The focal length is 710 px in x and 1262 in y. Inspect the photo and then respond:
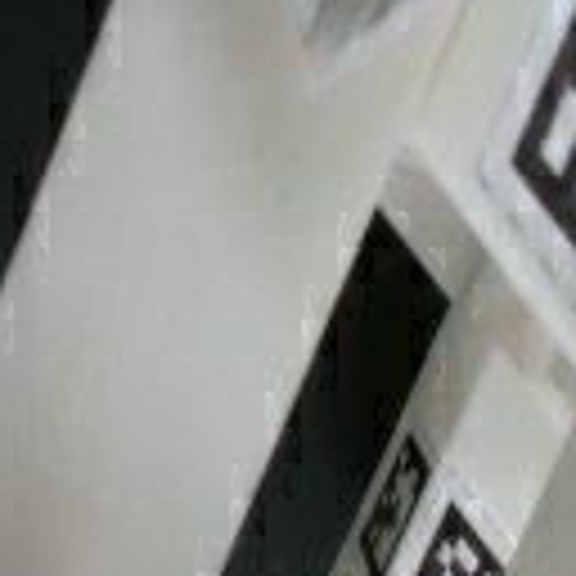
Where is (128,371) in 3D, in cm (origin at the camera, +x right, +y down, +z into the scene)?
(-2.5, 0.7, 11.2)

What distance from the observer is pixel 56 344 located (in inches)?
4.41

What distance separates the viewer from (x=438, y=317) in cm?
17.9

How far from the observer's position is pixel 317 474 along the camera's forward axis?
0.613 ft

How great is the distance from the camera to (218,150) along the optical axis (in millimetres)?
109

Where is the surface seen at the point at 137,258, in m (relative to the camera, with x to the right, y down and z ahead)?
(-0.024, -0.003, 0.111)

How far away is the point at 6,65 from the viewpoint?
178mm

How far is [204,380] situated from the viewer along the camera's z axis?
0.113 metres

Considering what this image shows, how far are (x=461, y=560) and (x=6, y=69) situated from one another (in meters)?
0.128

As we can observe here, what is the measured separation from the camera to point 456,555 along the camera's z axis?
152mm

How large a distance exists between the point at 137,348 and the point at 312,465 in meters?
0.083

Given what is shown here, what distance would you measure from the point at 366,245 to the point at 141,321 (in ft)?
0.258

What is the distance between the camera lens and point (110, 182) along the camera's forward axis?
0.359ft

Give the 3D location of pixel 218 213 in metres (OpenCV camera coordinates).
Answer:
(-0.011, -0.006, 0.110)

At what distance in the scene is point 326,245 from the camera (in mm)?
110
